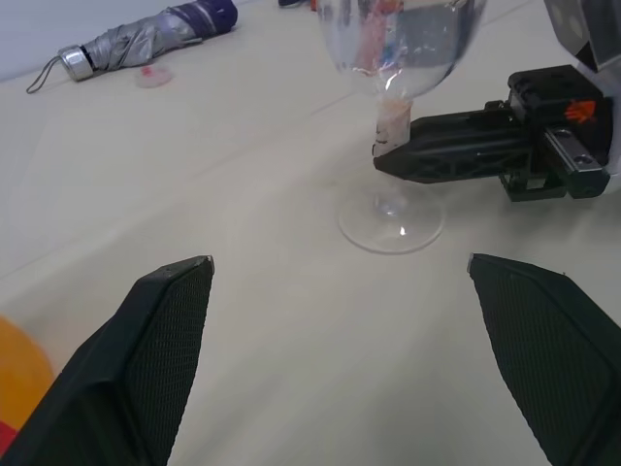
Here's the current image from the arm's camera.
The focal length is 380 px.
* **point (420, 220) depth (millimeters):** 239
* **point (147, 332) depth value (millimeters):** 65
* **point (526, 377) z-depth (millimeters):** 77
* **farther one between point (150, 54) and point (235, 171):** point (150, 54)
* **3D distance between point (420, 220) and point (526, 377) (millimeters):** 168
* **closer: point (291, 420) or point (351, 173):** point (291, 420)
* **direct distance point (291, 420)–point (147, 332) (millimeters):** 115
